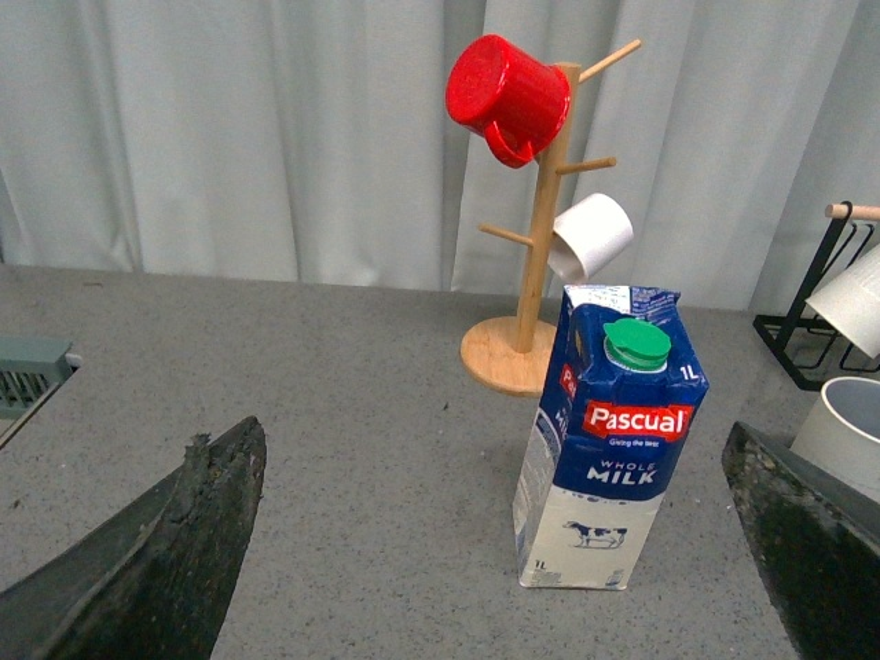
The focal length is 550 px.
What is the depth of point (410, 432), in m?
0.494
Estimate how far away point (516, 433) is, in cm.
50.1
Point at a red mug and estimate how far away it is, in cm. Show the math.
Pixel: (506, 84)
Edge pixels: (457, 59), (556, 134)
Apparent size = √((556 - 457)² + (134 - 59)²) = 124 px
Real size ≈ 9.4 cm
Depth = focal length × real size / apparent size = 550 × 9.4 / 124 = 41.7 cm
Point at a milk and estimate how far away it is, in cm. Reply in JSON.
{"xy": [612, 454], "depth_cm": 28.3}
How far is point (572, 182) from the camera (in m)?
0.621
